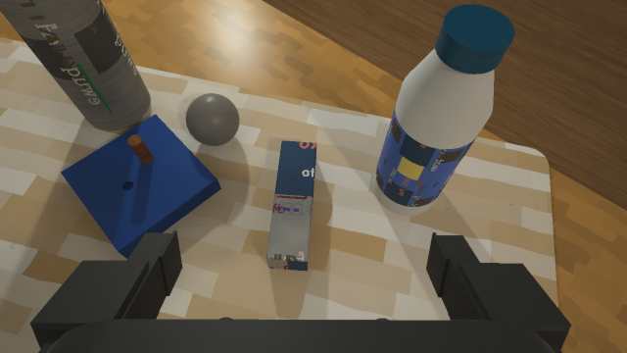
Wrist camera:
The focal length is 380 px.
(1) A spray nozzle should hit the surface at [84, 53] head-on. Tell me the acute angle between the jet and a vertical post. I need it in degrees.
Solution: 90
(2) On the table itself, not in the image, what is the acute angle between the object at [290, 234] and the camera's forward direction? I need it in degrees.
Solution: 2
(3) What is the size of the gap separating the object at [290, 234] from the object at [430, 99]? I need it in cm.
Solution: 4.4
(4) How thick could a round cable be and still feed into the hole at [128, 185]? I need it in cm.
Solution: 0.7
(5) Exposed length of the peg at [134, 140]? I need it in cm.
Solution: 2.4
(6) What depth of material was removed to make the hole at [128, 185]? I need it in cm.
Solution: 0.4
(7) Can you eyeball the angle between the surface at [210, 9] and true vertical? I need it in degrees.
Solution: 90
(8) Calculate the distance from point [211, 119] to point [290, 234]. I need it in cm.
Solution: 10.1
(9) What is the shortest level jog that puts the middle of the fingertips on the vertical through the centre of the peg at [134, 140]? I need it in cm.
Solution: 15.7
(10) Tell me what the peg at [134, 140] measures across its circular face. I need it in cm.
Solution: 0.9
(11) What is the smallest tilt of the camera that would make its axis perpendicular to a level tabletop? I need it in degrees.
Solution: 30
